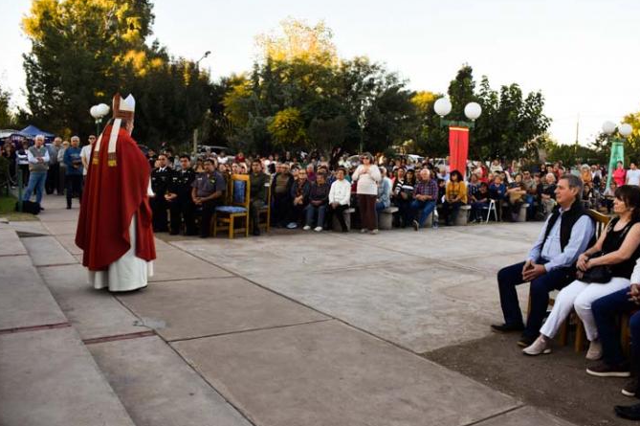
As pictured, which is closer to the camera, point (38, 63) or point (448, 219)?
point (448, 219)

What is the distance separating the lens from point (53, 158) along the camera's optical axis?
607 inches

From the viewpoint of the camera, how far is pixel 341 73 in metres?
31.0

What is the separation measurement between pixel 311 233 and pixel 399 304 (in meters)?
5.37

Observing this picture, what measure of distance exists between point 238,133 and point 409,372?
28086 mm

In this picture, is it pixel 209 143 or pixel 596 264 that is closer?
pixel 596 264

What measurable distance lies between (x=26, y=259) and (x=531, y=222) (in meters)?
12.5

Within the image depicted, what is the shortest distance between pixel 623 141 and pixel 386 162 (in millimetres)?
9656

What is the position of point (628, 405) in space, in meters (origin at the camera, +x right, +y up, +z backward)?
(1.93, -1.20, -3.57)

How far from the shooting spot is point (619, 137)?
27.6 metres

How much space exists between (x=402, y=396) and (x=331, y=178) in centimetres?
889

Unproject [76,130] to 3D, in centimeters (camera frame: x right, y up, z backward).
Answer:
(-1344, 454, -3198)

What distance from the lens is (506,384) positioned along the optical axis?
3.84m

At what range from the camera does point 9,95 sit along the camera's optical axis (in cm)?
3372

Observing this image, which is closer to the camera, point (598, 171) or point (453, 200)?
point (453, 200)

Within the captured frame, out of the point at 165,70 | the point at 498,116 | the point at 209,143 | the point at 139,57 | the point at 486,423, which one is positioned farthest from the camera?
the point at 209,143

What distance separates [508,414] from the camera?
11.0ft

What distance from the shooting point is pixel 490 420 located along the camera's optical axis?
3.27 m

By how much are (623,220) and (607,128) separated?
1702 cm

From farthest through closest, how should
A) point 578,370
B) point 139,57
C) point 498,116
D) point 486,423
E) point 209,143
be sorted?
1. point 209,143
2. point 139,57
3. point 498,116
4. point 578,370
5. point 486,423

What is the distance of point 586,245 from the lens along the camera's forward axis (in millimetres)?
4678

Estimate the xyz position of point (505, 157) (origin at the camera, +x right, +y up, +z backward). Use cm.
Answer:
(662, 198, -2040)

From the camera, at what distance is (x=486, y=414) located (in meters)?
3.36
